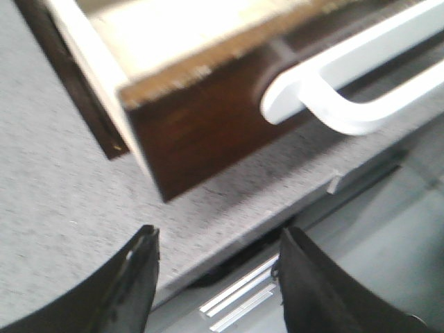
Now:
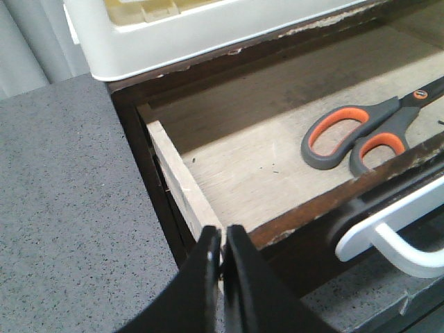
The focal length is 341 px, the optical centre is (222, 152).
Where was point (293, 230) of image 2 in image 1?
[209, 72]
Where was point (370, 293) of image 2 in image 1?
[301, 173]
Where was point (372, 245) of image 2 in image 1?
[305, 107]
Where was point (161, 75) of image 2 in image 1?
out of view
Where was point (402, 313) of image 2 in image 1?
[331, 191]
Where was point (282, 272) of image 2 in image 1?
[198, 131]
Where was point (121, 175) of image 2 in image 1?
[34, 61]
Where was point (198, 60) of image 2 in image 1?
out of view
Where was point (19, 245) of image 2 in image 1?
out of view
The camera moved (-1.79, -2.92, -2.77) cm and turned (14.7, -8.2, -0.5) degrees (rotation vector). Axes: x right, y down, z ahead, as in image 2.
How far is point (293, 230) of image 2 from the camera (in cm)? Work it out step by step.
Same point in image 1: (209, 72)
Lens distortion: small
With the camera's turn undone = (209, 72) rotated by (-14.7, 8.2, 0.5) degrees = (258, 161)
Shift in y = 161 − 230 = -69 px
Pixels from centre = 161 − 152 = 9 px
Depth = (focal length × move down − pixels from centre × move ahead) / shift = (341 × (-2.92) − 9 × (-2.77)) / (-69) = (-995.72 − (-24.93)) / (-69) = -970.79 / (-69) = 14.1 cm
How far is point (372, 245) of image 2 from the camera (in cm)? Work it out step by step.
Same point in image 1: (305, 107)
Lens distortion: small
With the camera's turn undone = (305, 107) rotated by (-14.7, 8.2, 0.5) degrees = (359, 196)
Shift in y = 196 − 245 = -49 px
Pixels from centre = 196 − 152 = 44 px
Depth = (focal length × move down − pixels from centre × move ahead) / shift = (341 × (-2.92) − 44 × (-2.77)) / (-49) = (-995.72 − (-121.88)) / (-49) = -873.84 / (-49) = 17.8 cm
